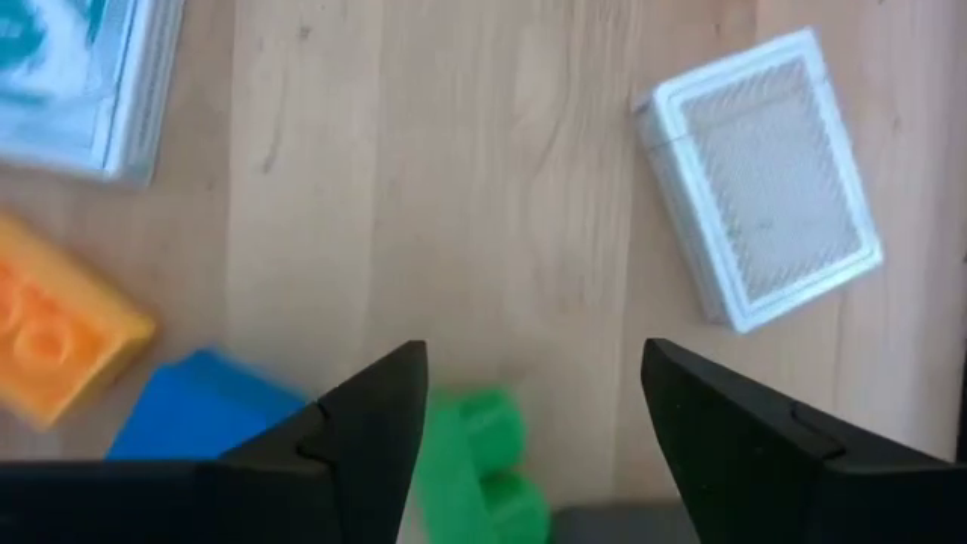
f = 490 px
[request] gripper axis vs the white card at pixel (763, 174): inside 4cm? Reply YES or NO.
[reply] NO
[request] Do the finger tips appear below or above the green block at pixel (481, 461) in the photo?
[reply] above
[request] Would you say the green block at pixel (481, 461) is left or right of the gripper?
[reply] left
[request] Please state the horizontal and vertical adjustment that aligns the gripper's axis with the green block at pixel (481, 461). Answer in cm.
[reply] left by 1.2, then down by 5.1
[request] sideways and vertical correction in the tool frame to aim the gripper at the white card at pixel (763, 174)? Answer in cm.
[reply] right by 8.6, then up by 2.9
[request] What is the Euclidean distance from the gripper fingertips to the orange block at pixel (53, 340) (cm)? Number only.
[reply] 13.4
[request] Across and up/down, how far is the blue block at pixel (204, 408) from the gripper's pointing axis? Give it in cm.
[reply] left by 8.7, then down by 2.5
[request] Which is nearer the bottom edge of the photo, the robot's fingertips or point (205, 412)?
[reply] point (205, 412)
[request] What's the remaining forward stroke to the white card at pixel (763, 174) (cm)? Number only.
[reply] 7.5
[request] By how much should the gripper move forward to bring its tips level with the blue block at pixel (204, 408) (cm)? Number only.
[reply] 1.5
